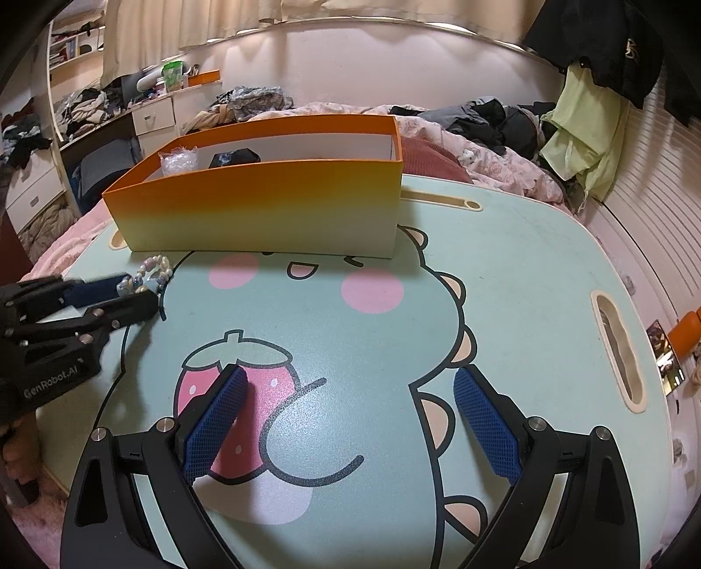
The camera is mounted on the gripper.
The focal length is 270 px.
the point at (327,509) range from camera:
0.07 m
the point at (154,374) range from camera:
0.11 m
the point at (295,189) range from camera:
0.14 m
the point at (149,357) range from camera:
0.12 m
